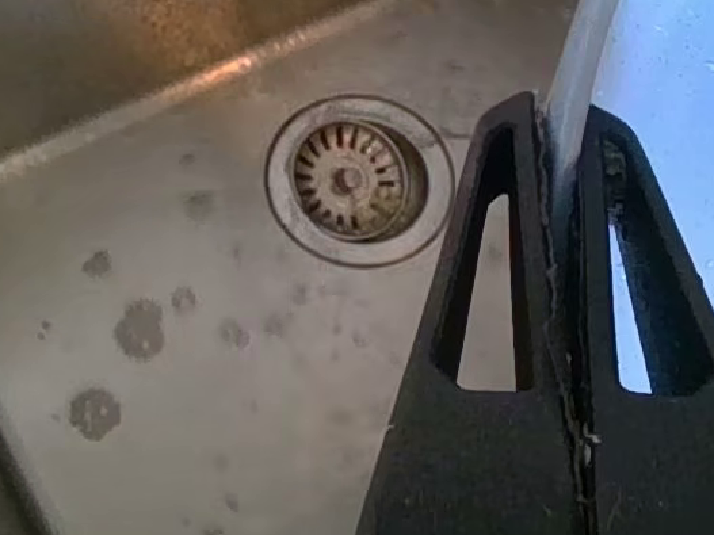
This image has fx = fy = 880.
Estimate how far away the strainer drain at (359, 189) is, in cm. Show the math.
Physical size ≈ 10.7 cm
Opposite edges: (359, 96), (359, 266)
Size in pixels = 266 − 96 = 170 px
Depth = focal length × physical size ÷ size in pixels = 880 × 10.7 ÷ 170 = 55.4 cm
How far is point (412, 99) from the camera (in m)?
0.560
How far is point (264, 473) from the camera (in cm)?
44.8
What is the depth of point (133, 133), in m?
0.505
